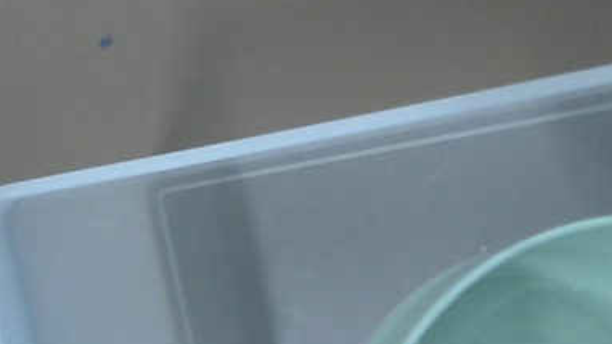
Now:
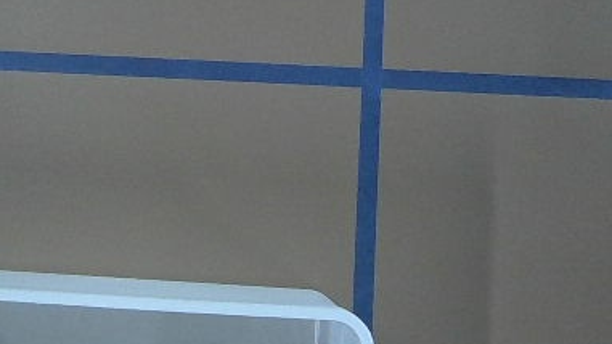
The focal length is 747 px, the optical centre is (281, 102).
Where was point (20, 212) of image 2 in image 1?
[468, 35]
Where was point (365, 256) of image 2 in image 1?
out of view
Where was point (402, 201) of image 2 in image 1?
out of view
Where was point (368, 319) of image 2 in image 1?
out of view
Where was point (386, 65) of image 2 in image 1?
out of view
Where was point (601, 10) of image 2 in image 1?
out of view
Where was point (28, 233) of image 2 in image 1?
[487, 58]
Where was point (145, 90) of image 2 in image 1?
out of view
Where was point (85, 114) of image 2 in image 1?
out of view
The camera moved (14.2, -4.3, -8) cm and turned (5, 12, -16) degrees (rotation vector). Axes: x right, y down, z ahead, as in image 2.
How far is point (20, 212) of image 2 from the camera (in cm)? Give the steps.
In image 1: (468, 35)
Lens distortion: small
Corrected for the turn = (468, 35) rotated by (-5, -12, 16) degrees = (311, 132)
Disparity in x = 311 - 20 = 291 px
Pixels from centre = 311 - 281 = 30 px
Depth = (focal length * move right - pixels from centre * move ahead) / disparity = (747 * 14.2 - 30 * (-8)) / 291 = (10607.4 - (-240)) / 291 = 10847.4 / 291 = 37.3 cm
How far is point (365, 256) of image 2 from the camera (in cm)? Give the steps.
In image 1: out of view, so can't triangulate
Depth by eye ~ 36.8 cm
